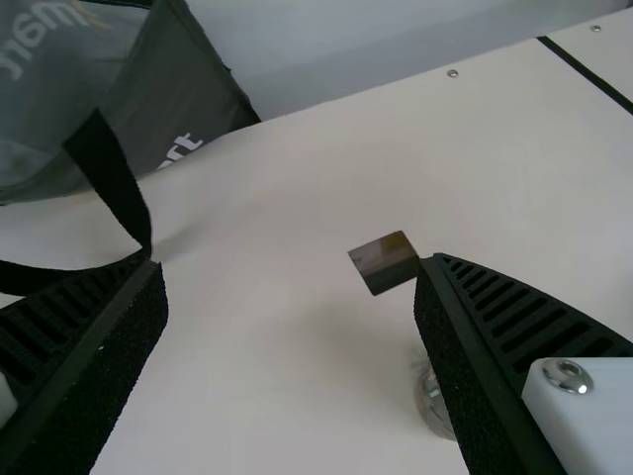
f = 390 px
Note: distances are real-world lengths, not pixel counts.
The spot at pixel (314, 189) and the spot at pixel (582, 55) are 44 cm apart.
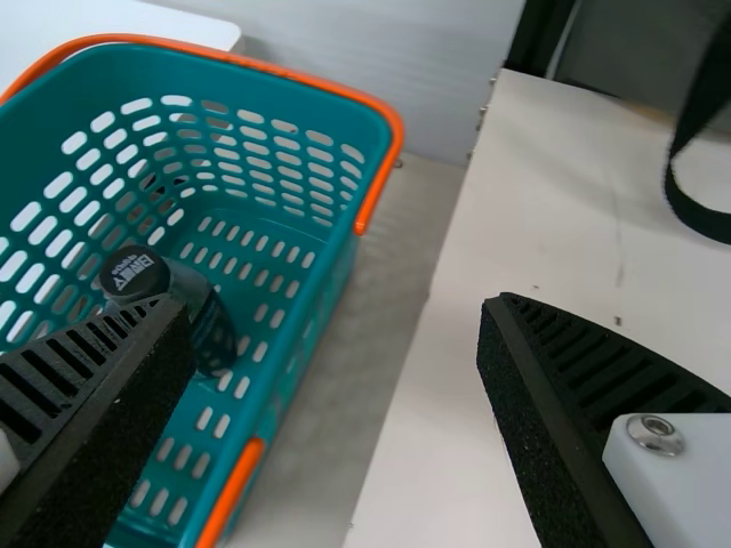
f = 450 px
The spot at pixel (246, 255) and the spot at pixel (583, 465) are 45 cm apart.
